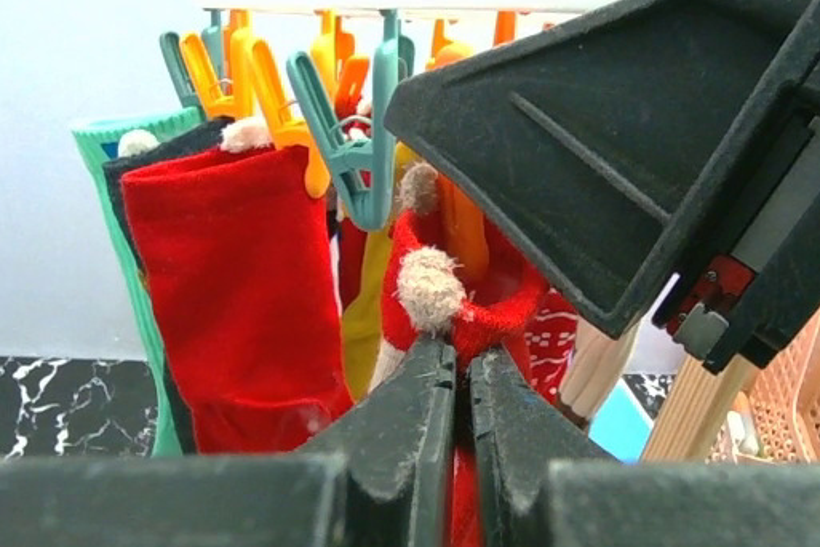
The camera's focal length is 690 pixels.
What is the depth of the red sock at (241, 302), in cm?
23.5
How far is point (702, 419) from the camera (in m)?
0.46
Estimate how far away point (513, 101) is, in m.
0.14
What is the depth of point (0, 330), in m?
0.72
